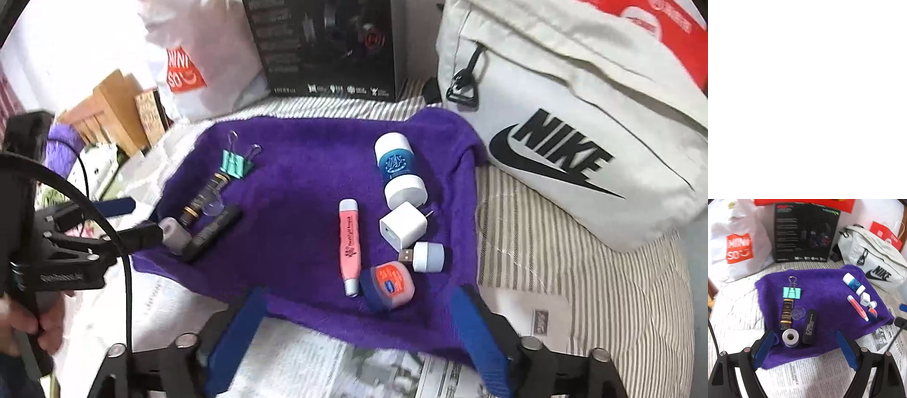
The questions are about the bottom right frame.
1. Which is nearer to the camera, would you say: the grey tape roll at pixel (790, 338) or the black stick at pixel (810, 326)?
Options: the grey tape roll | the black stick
the grey tape roll
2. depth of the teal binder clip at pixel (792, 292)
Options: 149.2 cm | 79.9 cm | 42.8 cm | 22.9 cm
22.9 cm
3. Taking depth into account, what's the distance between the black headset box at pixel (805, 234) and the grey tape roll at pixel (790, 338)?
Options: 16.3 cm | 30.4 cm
30.4 cm
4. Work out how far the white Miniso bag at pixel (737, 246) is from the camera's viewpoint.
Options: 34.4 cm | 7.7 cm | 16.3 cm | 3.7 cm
16.3 cm
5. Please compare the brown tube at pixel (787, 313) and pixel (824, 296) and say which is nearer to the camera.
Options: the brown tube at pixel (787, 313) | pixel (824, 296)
the brown tube at pixel (787, 313)
